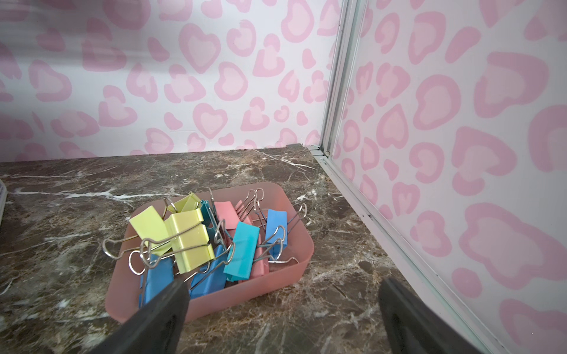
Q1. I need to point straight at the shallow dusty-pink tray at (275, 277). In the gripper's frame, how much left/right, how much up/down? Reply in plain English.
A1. The sideways and vertical offset from the gripper's axis to the shallow dusty-pink tray at (275, 277) is 1 cm to the left and 7 cm down.

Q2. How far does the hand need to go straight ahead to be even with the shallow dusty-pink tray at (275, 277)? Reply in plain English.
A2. The approach depth from the fingertips to the shallow dusty-pink tray at (275, 277) is about 7 cm.

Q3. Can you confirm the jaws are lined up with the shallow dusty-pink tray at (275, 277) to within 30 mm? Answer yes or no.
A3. No.

